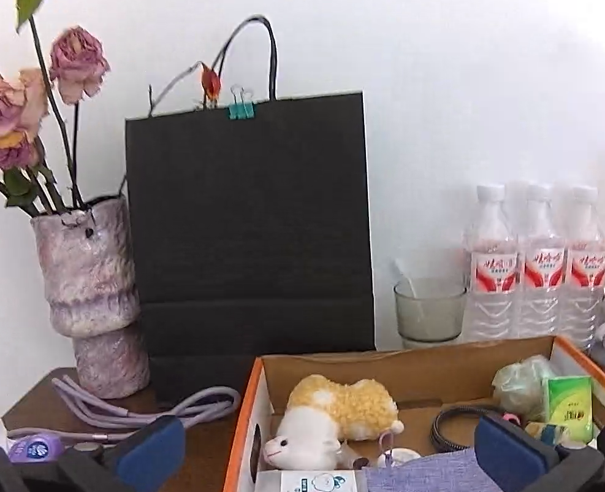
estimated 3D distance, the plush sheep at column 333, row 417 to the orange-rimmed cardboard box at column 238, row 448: 0.10 metres.
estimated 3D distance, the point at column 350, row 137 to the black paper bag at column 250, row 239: 0.14 metres.
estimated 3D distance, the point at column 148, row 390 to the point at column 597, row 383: 0.51 metres.
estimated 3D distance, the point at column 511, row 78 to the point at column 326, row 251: 0.31 metres.
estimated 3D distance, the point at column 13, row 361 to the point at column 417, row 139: 0.71 metres.
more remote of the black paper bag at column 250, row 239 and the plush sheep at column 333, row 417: The black paper bag.
